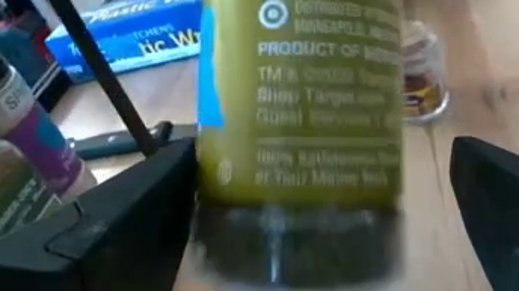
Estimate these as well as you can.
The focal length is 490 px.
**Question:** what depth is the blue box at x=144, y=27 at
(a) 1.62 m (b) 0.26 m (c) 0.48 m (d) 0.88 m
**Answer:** c

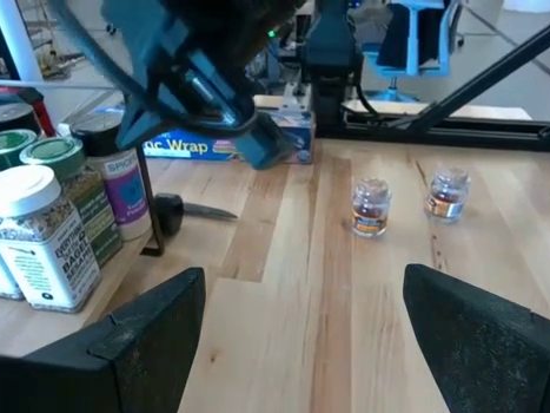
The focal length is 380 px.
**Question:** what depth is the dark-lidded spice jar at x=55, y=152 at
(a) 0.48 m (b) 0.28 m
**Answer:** b

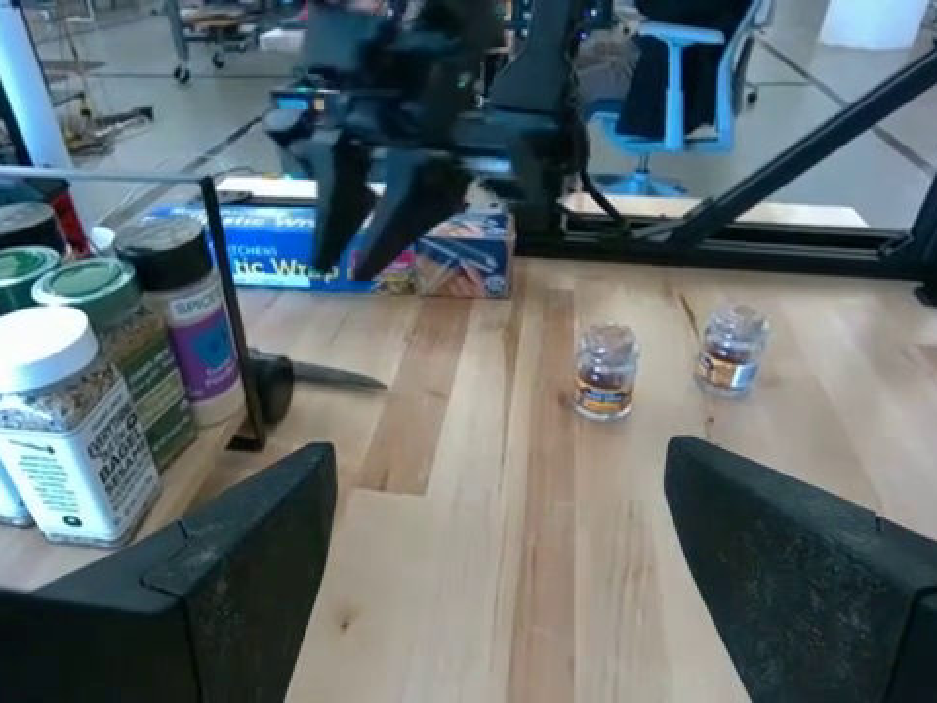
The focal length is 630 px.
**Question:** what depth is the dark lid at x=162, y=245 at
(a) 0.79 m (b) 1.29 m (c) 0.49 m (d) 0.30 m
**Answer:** d

